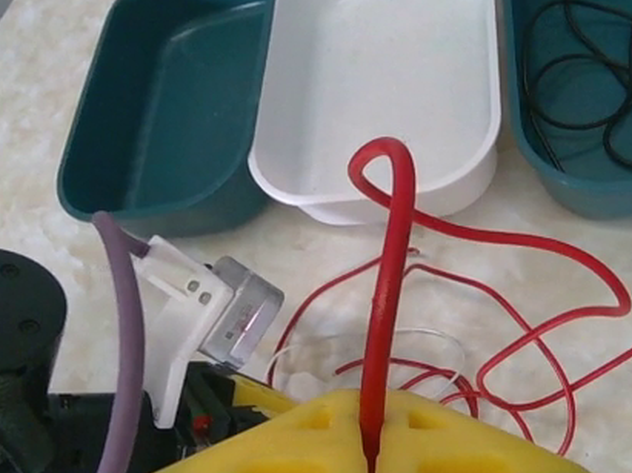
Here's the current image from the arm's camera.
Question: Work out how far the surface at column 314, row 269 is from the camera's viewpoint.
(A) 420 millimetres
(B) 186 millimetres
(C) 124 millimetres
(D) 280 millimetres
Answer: A

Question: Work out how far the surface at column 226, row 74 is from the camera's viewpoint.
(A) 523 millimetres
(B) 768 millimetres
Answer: A

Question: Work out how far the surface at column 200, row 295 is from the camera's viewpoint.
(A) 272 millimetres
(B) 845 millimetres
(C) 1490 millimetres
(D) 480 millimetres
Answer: A

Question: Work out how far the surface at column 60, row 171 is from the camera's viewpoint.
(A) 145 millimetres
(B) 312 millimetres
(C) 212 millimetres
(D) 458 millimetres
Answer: D

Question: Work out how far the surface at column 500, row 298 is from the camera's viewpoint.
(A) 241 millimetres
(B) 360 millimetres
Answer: B

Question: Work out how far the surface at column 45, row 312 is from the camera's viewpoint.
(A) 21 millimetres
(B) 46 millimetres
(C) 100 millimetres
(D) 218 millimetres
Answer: D

